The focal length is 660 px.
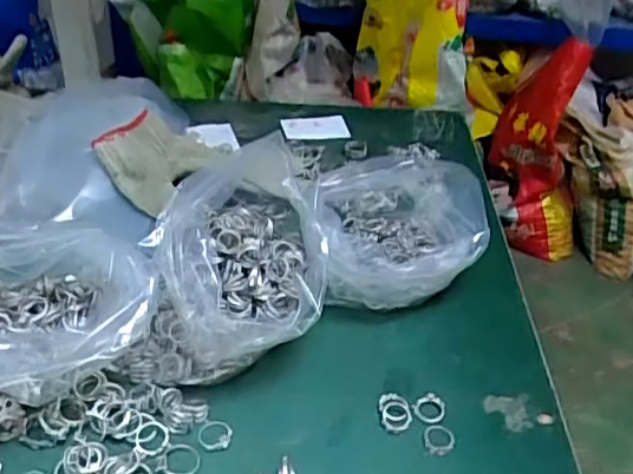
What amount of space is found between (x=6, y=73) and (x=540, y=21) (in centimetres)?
142.4

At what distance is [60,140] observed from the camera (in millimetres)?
600

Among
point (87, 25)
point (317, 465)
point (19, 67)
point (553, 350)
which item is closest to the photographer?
point (317, 465)

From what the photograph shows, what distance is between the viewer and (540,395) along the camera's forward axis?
466 millimetres

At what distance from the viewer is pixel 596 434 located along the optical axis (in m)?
1.315

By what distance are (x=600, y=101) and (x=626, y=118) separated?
0.458ft

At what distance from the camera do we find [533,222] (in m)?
1.840

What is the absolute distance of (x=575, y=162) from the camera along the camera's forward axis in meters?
1.753

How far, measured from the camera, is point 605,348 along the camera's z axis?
155.3 cm

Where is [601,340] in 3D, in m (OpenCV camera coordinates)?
(0.687, 0.249, 1.577)

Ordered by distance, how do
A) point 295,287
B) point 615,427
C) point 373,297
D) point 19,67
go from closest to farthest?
point 295,287
point 373,297
point 615,427
point 19,67

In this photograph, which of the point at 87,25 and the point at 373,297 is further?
the point at 87,25

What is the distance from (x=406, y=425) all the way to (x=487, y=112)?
5.035ft

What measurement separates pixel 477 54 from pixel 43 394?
62.79 inches

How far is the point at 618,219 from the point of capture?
70.19 inches

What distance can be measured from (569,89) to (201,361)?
141.3 cm

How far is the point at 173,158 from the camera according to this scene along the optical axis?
62.7 cm

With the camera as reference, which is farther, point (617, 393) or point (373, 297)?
point (617, 393)

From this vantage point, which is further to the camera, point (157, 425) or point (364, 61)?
point (364, 61)

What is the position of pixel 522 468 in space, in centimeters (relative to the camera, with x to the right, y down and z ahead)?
(13.1, 14.8, 41.7)

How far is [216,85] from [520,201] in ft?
2.868

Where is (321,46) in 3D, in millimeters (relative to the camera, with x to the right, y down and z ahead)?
(14, -505, 1743)

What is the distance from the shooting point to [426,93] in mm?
1687
